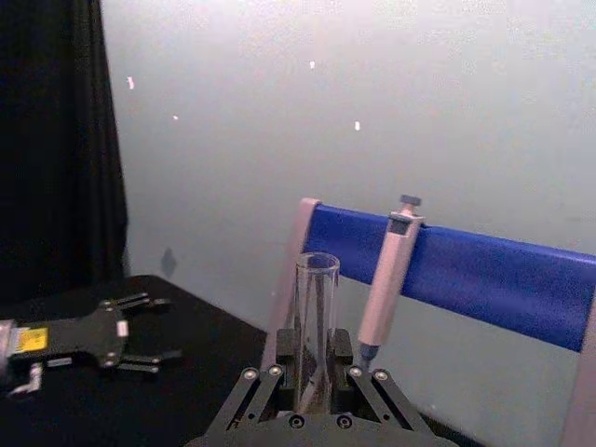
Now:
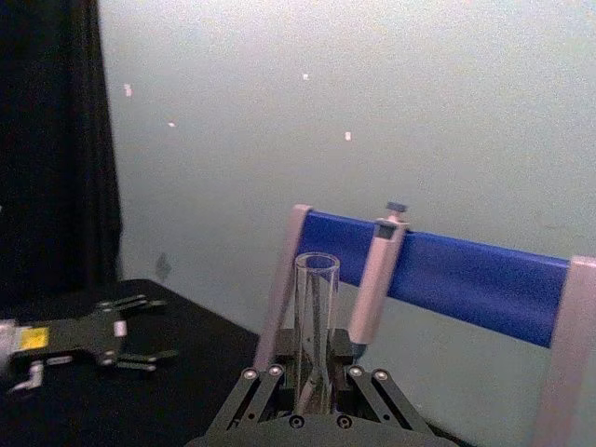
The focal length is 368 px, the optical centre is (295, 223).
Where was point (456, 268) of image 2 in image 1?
[476, 265]
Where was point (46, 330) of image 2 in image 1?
[45, 331]
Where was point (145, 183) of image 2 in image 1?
[150, 178]
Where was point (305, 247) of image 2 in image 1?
[314, 243]
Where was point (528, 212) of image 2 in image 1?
[552, 205]
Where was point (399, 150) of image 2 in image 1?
[411, 140]
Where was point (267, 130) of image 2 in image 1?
[273, 122]
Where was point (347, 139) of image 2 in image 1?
[357, 129]
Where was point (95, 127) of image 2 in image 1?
[99, 121]
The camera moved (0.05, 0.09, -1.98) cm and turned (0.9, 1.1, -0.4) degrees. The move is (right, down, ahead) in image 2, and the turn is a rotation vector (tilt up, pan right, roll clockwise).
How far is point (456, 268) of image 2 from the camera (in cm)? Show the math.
Same point in image 1: (476, 265)
Lens distortion: small
Corrected for the turn = (476, 265) rotated by (-0.9, -1.1, 0.4) degrees = (467, 272)
Parallax in x = 467 − 456 = 11 px
Pixels from centre = 467 − 295 = 172 px
Depth = (focal length × move right − pixels from centre × move ahead) ÷ parallax = (368 × 0.05 − 172 × (-1.98)) ÷ 11 = (18.4 − (-340.56)) ÷ 11 = 358.96 ÷ 11 = 32.6 cm
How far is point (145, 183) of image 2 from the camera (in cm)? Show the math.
Same point in image 1: (150, 178)
Lens distortion: small
Corrected for the turn = (150, 178) rotated by (-0.9, -1.1, 0.4) degrees = (142, 182)
Parallax in x = 142 − 145 = -3 px, too small to triangulate
Depth ≈ 87.8 cm
